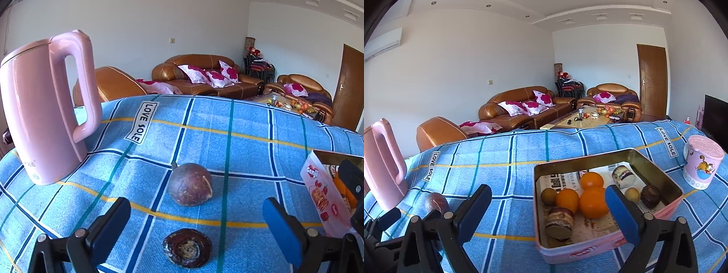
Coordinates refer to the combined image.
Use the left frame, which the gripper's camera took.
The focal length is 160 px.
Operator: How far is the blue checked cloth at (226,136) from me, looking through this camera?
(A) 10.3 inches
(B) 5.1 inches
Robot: A
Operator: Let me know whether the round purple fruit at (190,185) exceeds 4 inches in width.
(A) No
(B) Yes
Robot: A
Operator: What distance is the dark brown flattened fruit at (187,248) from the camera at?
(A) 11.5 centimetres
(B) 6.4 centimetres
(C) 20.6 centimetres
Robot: A
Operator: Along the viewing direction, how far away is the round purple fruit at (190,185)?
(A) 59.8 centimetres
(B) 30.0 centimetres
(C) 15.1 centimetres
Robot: C
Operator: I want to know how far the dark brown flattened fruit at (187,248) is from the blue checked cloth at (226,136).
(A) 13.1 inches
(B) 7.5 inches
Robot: B
